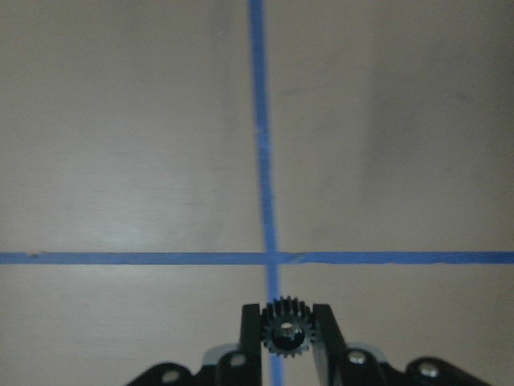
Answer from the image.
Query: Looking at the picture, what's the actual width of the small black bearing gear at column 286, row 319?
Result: Approximately 1.9 cm.
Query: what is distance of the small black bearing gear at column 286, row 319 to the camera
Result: The depth is 14.0 cm.
